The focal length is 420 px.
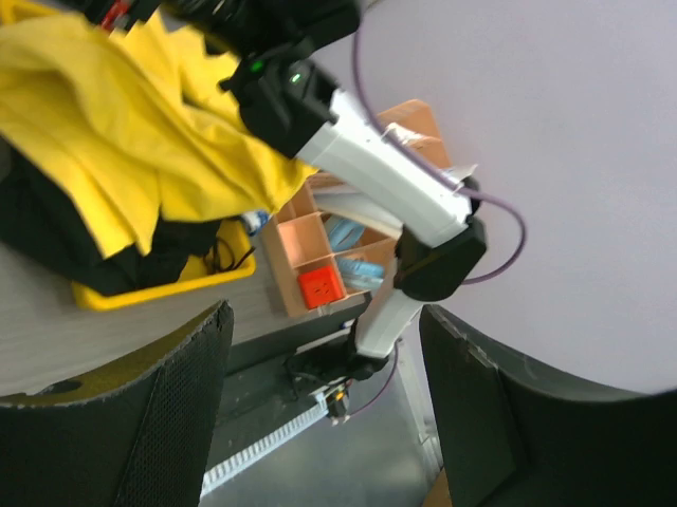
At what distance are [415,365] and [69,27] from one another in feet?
2.932

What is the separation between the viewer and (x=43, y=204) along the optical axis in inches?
16.10

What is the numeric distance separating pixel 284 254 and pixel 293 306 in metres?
0.095

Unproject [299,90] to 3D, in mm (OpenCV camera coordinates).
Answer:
(-31, -131, 327)

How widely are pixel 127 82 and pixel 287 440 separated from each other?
536mm

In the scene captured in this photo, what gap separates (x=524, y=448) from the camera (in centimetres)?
6.7

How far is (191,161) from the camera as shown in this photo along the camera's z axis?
1.547 feet

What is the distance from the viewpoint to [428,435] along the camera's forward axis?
0.979 meters

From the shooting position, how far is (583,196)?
77.4cm

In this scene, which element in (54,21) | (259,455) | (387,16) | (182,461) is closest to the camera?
(182,461)

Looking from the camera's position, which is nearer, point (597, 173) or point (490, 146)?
point (597, 173)

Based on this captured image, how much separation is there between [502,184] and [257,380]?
24.21 inches

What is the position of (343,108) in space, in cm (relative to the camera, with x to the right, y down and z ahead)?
(0.3, -12.6, 35.5)

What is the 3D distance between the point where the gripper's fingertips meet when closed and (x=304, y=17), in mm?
228

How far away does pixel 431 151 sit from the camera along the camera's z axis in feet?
2.851

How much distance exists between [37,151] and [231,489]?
18.22 inches

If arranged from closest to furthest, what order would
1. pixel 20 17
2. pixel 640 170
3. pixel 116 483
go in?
pixel 116 483, pixel 20 17, pixel 640 170

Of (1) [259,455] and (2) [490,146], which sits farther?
(2) [490,146]

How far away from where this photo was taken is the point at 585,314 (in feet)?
2.576

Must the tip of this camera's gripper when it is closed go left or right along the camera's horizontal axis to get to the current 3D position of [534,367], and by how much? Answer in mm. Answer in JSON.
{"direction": "right", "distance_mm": 44}

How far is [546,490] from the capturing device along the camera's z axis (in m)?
0.066

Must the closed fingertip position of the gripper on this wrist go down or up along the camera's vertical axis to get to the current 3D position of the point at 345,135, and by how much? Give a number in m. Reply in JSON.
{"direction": "up", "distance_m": 0.118}

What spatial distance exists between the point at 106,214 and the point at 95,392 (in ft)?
1.355

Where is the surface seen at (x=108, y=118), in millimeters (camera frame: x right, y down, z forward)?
(-233, -138, 415)

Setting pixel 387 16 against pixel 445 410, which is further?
pixel 387 16

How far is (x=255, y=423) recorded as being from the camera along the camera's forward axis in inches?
23.91

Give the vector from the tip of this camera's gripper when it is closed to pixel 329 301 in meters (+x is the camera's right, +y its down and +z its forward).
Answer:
(-0.014, 0.058, 0.545)
